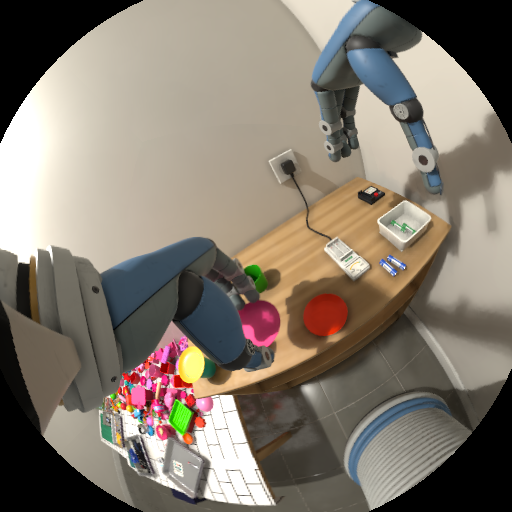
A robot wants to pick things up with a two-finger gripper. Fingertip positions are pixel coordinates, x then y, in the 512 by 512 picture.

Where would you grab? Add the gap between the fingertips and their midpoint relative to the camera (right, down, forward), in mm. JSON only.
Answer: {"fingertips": [[400, 222], [416, 245]], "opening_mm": 85, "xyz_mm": [373, -55, 291]}

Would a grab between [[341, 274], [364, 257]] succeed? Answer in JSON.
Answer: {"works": true}

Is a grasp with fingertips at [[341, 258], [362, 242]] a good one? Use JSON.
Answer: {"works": false, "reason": "finger_hits_object"}

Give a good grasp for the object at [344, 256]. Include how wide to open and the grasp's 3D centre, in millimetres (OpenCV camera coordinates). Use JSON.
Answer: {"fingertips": [[334, 267], [356, 250]], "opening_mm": 72, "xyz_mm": [212, 7, 358]}

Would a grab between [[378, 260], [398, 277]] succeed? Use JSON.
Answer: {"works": true}

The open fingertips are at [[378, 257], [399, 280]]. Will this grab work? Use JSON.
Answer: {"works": true}

